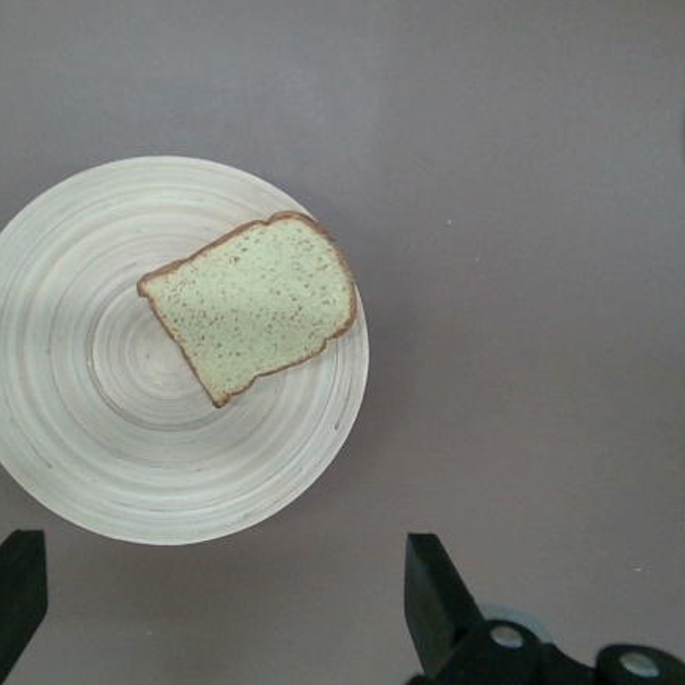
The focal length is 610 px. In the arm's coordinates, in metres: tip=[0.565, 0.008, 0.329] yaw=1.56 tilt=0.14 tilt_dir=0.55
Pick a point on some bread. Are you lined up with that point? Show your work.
Bread: at (256, 300)
Going straight down, the gripper lands at: (222, 316)
Error right in the picture ≈ 0.025 m
Error up in the picture ≈ 0.011 m
Picture right, in the arm's axes = (cos(yaw), sin(yaw)) = (cos(1.56), sin(1.56)) = (0.011, 1.000)
Picture up, in the arm's axes = (-sin(yaw), cos(yaw)) = (-1.000, 0.011)
Move = error right × picture right + error up × picture up = 0.025 × (0.011, 1.000) + 0.011 × (-1.000, 0.011) = (-0.011, 0.025) m
Target = tip + move = (0.565, 0.008) + (-0.011, 0.025) = (0.554, 0.033) m
Distance to move = √((-0.011)² + 0.025²) = 0.027 m
Lined up (within 0.02 m)? 0.027 ≥ 0.02, so no
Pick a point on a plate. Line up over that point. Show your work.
Plate: at (93, 410)
Going straight down, the gripper lands at: (222, 316)
Error right in the picture ≈ -0.105 m
Error up in the picture ≈ -0.078 m
Picture right, in the arm's axes = (cos(yaw), sin(yaw)) = (cos(1.56), sin(1.56)) = (0.011, 1.000)
Picture up, in the arm's axes = (-sin(yaw), cos(yaw)) = (-1.000, 0.011)
Move = error right × picture right + error up × picture up = -0.105 × (0.011, 1.000) + (-0.078) × (-1.000, 0.011) = (0.077, -0.106) m
Target = tip + move = (0.565, 0.008) + (0.077, -0.106) = (0.642, -0.098) m
Distance to move = √(0.077² + (-0.106)²) = 0.131 m
Lined up to begin with (within 0.02 m)? 0.131 ≥ 0.02, so no
